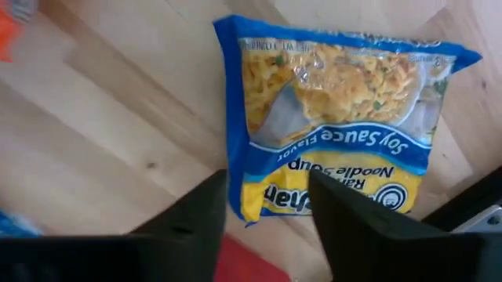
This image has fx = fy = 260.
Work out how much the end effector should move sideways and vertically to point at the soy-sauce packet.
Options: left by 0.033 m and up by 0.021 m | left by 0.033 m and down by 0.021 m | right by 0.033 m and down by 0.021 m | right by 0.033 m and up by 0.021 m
right by 0.033 m and up by 0.021 m

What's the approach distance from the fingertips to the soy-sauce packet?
0.030 m.

